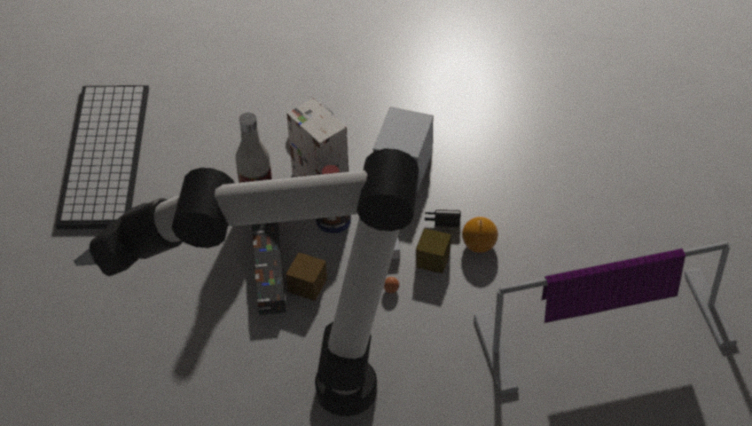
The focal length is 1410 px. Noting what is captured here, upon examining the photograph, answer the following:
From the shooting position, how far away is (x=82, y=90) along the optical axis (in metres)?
2.754

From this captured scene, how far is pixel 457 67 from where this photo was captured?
2.795 meters

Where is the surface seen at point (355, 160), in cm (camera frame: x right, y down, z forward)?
(-3.9, -9.9, 263.8)

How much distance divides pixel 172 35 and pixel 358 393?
0.972m

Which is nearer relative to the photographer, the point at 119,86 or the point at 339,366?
the point at 339,366

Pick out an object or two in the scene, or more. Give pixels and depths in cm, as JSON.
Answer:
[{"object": "plug", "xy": [445, 217], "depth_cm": 250.5}, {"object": "box", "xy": [316, 140], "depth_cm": 245.4}]

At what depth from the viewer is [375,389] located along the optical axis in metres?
2.271

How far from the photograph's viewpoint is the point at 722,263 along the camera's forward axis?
229.5 centimetres

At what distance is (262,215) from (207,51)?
38.87 inches

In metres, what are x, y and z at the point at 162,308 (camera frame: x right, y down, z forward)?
(-0.366, 0.164, 2.421)

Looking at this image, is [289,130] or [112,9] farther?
[112,9]

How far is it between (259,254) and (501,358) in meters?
0.460

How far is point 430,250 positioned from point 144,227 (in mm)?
615

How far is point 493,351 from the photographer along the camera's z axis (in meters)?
2.333

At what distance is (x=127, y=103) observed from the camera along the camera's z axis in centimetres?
272.2

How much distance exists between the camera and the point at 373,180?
1.882 m

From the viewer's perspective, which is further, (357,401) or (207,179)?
(357,401)

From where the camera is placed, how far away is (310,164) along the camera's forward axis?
252.6 centimetres
